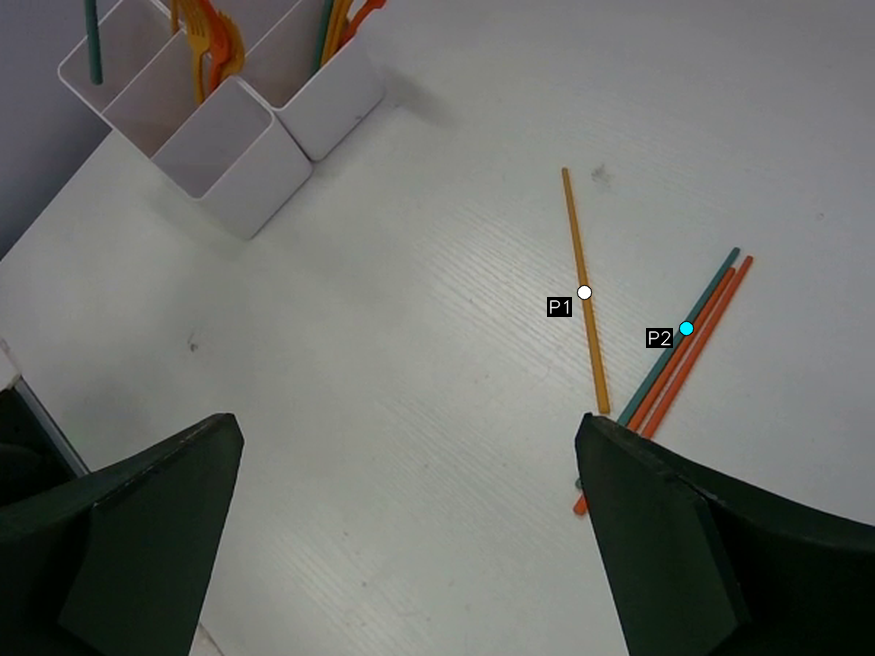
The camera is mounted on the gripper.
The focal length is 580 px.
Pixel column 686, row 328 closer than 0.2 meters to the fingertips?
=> no
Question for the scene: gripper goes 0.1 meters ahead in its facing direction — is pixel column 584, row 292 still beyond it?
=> yes
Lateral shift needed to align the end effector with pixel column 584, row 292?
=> The left-right offset of pixel column 584, row 292 with respect to the end effector is 0.122 meters to the right.
